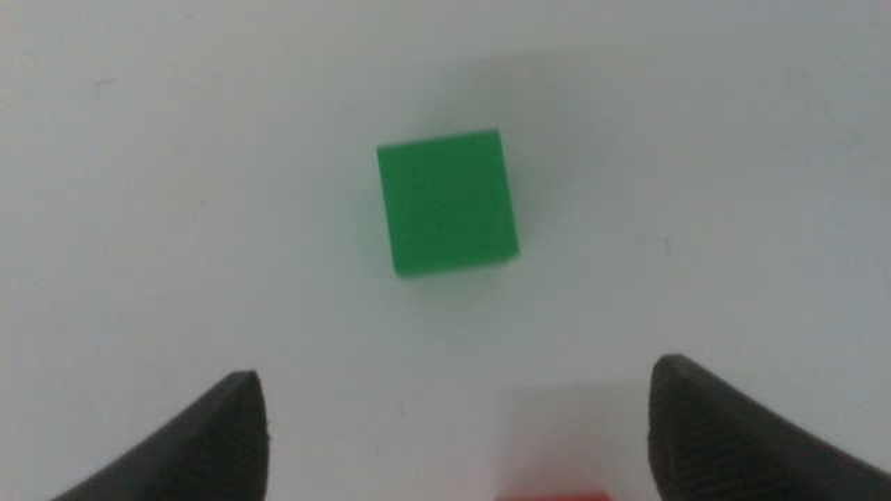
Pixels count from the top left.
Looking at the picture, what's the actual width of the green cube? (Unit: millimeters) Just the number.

50

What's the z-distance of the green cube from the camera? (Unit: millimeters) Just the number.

255

